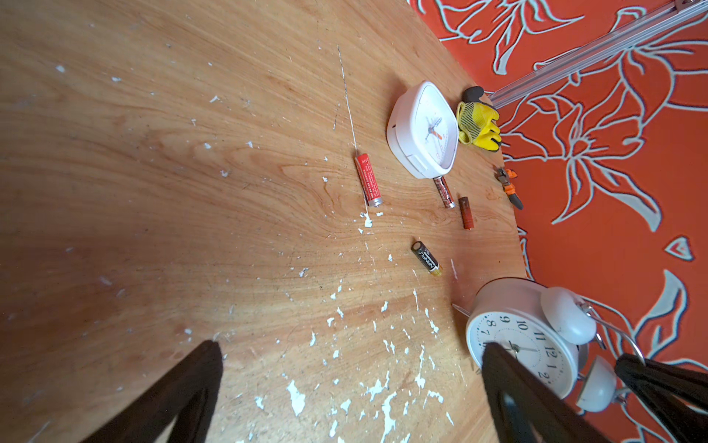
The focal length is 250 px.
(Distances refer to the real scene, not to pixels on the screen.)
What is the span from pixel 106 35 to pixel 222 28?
0.225ft

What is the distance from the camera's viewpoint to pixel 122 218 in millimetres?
119

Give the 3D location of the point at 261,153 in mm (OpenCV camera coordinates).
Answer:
(-69, -41, 178)

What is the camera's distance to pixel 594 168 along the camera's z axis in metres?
0.582

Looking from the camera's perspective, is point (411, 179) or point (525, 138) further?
point (525, 138)

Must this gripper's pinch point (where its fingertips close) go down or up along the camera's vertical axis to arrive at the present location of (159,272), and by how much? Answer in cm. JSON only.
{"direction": "up", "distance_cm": 2.3}

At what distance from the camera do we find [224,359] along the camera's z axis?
0.087 meters

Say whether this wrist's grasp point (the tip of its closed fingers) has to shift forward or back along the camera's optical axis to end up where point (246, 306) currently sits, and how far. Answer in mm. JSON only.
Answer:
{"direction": "forward", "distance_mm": 55}

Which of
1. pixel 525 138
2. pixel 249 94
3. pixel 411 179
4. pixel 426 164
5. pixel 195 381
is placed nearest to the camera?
pixel 195 381

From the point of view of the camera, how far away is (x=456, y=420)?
0.911 ft

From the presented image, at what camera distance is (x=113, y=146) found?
0.122 m

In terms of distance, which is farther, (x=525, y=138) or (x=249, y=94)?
(x=525, y=138)

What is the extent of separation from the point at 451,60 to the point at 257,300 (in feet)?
1.872

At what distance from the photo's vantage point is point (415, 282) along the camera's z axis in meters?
0.276

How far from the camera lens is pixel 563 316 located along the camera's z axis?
0.748 feet

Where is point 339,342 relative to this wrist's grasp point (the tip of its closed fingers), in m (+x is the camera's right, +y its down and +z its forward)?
(-0.015, 0.042, 0.096)

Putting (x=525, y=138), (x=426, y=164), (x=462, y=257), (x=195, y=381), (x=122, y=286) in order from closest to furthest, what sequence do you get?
(x=195, y=381) → (x=122, y=286) → (x=426, y=164) → (x=462, y=257) → (x=525, y=138)

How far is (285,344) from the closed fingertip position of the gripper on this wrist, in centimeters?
8.7

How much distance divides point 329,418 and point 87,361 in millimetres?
139

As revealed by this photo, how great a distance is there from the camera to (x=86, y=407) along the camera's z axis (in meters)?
0.100

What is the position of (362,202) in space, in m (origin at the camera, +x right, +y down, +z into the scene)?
(0.004, -0.010, 0.242)

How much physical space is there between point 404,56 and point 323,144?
241mm

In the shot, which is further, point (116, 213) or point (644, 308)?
point (644, 308)

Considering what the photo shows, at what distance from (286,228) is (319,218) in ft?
0.103

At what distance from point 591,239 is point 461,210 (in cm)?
41.5

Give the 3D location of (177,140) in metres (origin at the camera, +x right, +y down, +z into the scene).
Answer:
(-0.104, -0.040, 0.142)

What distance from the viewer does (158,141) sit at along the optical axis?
0.135 meters
